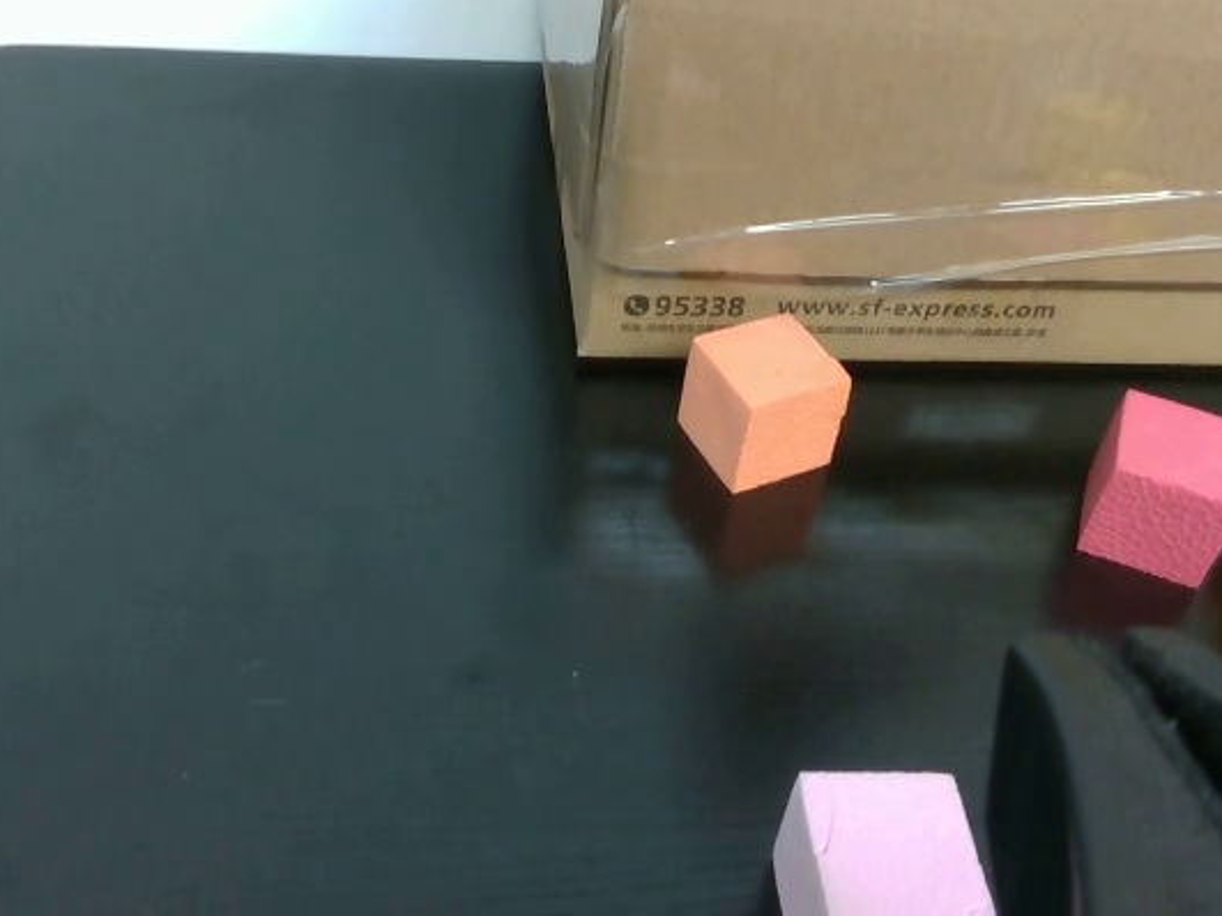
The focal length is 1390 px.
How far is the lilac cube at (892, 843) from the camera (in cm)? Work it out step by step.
Real size: about 4.5 cm
Edges: (774, 843), (974, 843)
Size in the image = 974 - 774 = 200 px
Distance from the camera = focal length * real size / size in the image = 1390 * 4.5 / 200 = 31.3 cm
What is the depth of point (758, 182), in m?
0.420
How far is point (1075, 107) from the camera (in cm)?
40.9
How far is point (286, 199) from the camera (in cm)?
53.5
